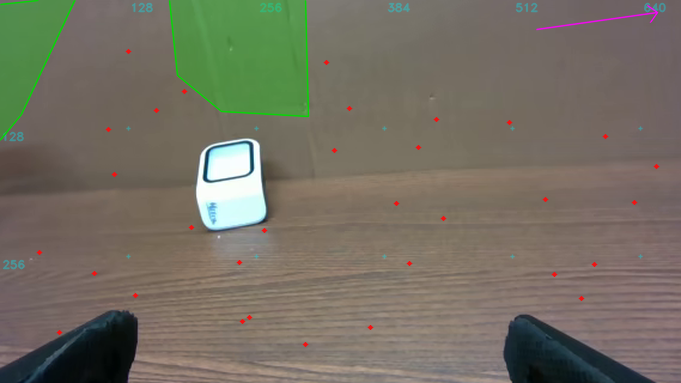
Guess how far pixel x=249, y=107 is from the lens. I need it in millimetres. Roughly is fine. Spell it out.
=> six hundred fifty-one millimetres
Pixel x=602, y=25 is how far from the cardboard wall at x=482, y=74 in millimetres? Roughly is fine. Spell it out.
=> one hundred fifty-five millimetres
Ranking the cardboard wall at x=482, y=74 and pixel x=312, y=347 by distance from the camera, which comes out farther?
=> the cardboard wall at x=482, y=74
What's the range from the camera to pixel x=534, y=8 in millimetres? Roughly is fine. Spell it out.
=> five hundred twenty-seven millimetres
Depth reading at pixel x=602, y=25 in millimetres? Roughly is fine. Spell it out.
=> five hundred twenty-five millimetres
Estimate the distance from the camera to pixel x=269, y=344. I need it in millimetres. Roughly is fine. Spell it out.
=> three hundred forty-six millimetres
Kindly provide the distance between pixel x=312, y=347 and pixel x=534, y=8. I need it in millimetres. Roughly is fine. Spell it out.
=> five hundred ten millimetres
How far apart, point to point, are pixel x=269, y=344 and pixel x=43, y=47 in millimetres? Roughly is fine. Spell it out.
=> six hundred eighty-five millimetres
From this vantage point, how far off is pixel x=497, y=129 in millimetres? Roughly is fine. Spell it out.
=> six hundred seven millimetres
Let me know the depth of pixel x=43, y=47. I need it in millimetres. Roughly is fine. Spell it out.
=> six hundred fifty-nine millimetres
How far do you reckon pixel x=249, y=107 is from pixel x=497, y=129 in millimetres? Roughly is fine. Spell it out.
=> four hundred millimetres
